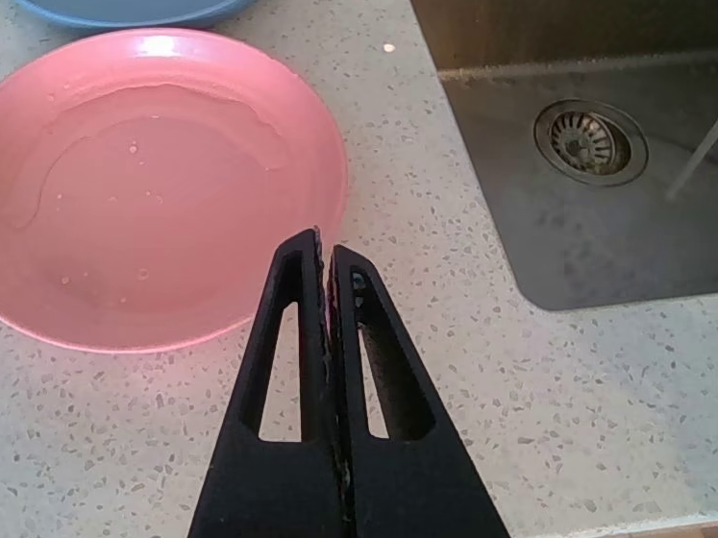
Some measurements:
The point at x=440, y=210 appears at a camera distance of 33.4 centimeters.
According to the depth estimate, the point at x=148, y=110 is 34.6 centimeters from the camera.
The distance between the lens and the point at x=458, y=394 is 28.0 centimeters.
